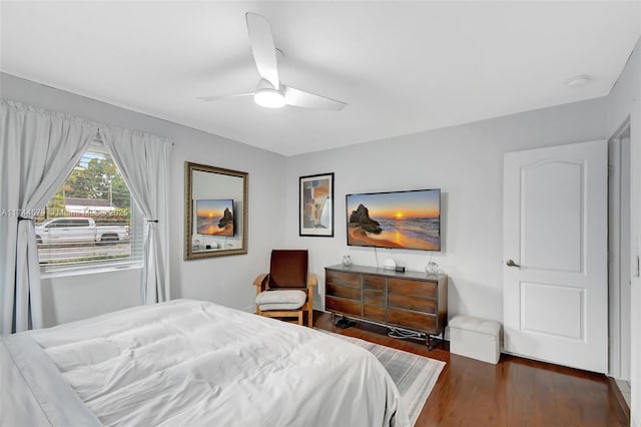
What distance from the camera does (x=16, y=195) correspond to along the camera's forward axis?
230 centimetres

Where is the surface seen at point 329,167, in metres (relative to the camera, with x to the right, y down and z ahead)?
(0.13, -0.71, 4.56)

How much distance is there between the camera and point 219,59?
82.6 inches

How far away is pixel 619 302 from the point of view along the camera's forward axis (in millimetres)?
2537

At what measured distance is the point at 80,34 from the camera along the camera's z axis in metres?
1.83

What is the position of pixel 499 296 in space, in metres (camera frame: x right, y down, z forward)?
(1.93, 0.89, 3.17)

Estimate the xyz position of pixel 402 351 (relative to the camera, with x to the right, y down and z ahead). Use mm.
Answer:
(877, 1479, 3148)

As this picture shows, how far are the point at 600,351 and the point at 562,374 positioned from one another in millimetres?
376

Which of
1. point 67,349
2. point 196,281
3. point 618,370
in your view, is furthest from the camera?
point 196,281

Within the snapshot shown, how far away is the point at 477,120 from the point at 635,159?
159 cm

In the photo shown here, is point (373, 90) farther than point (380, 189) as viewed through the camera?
No

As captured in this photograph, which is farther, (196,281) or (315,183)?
(315,183)

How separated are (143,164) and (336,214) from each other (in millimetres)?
2567

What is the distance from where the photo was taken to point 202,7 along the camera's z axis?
5.21ft

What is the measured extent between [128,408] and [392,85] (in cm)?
264

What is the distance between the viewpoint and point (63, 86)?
2525 mm

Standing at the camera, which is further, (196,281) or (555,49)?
(196,281)

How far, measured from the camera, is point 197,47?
196cm

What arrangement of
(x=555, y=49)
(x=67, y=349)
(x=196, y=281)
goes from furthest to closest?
(x=196, y=281), (x=555, y=49), (x=67, y=349)

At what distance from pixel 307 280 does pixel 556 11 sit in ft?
11.7

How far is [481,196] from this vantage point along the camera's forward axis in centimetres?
332

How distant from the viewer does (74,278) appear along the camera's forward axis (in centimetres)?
263

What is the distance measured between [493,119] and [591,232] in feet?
4.75
